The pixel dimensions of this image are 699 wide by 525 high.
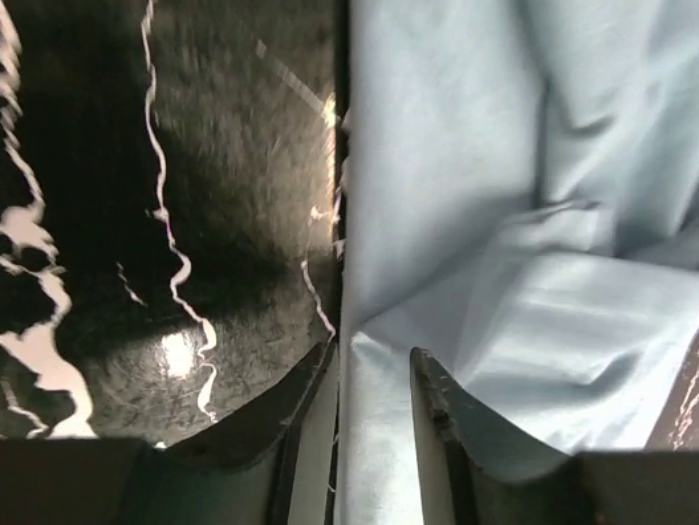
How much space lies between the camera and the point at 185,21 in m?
0.12

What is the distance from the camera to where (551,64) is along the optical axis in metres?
0.16

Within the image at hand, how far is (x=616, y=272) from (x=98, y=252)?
17.5 centimetres

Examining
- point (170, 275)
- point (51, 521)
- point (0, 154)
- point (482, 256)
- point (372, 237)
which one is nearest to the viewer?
point (51, 521)

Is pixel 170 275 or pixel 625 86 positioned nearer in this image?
pixel 170 275

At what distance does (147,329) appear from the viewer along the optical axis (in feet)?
0.46

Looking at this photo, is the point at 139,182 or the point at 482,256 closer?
the point at 139,182

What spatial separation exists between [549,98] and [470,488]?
0.510ft

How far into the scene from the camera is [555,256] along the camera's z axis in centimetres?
18.1

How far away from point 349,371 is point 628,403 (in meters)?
0.17

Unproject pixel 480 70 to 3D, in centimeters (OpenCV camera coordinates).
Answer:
(4.0, -5.8, 15.6)

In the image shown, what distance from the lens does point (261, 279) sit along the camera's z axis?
15.3cm

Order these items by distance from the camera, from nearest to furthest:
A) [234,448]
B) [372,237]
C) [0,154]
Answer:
[234,448] → [0,154] → [372,237]

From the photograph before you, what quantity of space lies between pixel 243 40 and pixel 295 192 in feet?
0.13

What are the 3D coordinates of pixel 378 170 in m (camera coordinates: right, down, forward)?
(0.009, -0.027, 0.153)

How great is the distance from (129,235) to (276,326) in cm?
5.2

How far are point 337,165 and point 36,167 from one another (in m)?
0.07

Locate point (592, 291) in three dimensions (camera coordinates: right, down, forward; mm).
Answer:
(93, 11, 192)

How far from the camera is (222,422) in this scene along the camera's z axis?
3.40 inches

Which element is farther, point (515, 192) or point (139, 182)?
point (515, 192)

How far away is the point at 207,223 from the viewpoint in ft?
0.45

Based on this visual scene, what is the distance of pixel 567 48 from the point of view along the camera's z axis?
0.524 ft

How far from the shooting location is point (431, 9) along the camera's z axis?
142 mm
